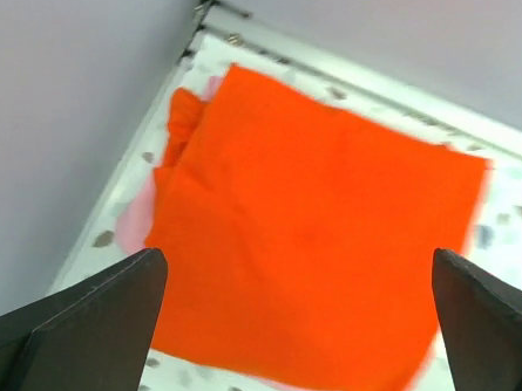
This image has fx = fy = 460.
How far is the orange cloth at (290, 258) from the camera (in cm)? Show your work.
True span ≈ 21.7 cm
Edges: (254, 375), (337, 109)
Apparent span = √((337 - 254)² + (375 - 109)²) = 279 px
Distance = focal length · true span / apparent span = 460 · 21.7 / 279 = 35.8 cm
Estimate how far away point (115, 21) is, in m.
0.348
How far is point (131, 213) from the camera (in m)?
0.365
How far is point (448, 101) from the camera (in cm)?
42.2
